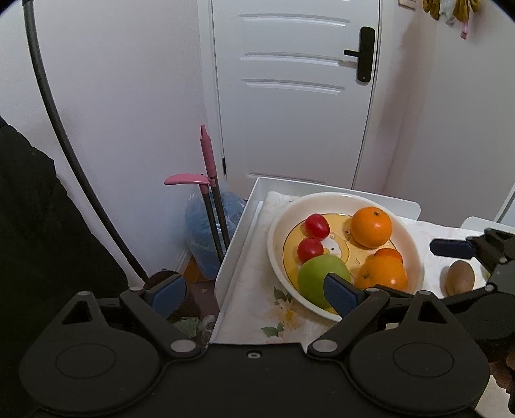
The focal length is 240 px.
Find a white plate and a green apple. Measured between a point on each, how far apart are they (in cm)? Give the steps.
White plate: at (330, 202), depth ≈ 33.5 cm
Green apple: at (315, 269), depth ≈ 22.1 cm
Gap across the image ≈ 9.0 cm
Depth gap = 33.5 − 22.1 = 11.4 cm
Distance = √(gap across the image² + depth gap²) = √(9.0² + 11.4²) = 14.5 cm
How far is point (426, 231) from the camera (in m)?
0.318
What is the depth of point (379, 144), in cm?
106.8
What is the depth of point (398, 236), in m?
0.290
